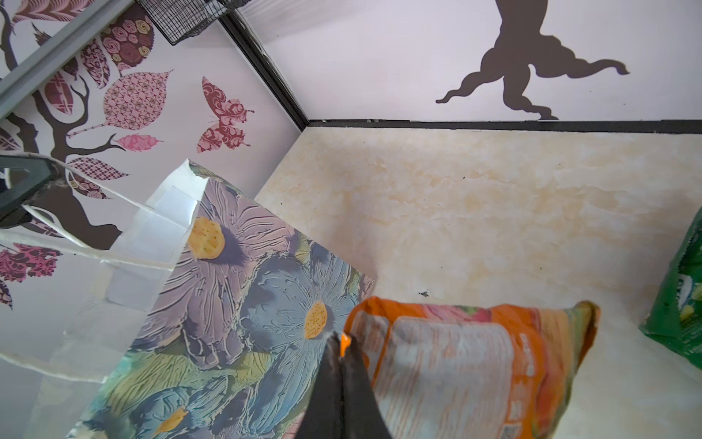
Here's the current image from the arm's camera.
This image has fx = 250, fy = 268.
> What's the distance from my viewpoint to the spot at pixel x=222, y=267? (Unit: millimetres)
188
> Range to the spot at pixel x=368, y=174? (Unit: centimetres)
52.1
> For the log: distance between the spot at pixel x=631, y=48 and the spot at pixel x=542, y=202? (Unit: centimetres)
19.7
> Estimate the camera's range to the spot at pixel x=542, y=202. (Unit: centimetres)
32.5
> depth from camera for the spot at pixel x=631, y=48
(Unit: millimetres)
298
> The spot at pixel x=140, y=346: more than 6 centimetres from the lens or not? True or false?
True.
